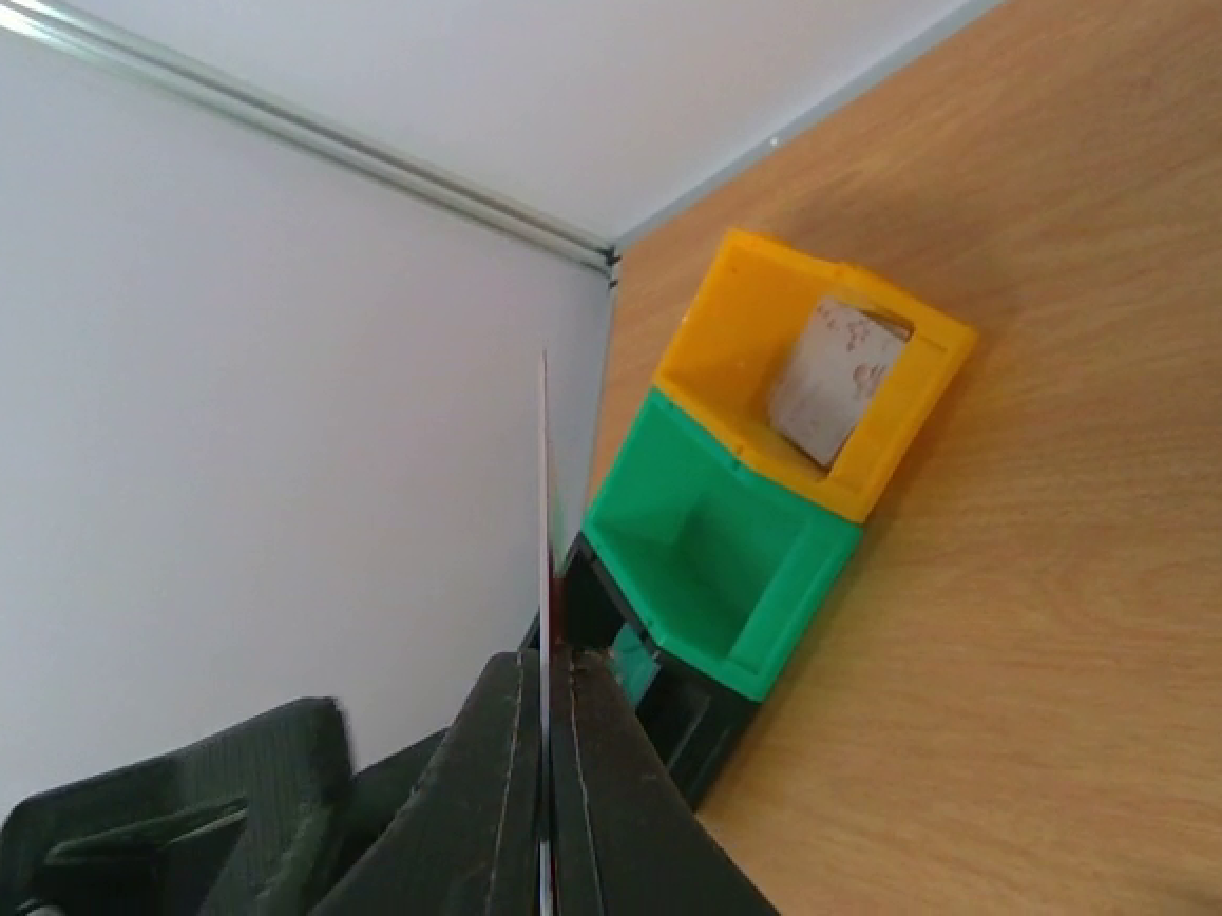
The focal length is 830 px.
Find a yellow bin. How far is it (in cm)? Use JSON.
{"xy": [927, 357], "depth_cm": 43.4}
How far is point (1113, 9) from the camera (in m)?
0.439
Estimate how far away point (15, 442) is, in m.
0.628
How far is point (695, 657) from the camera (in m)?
0.487
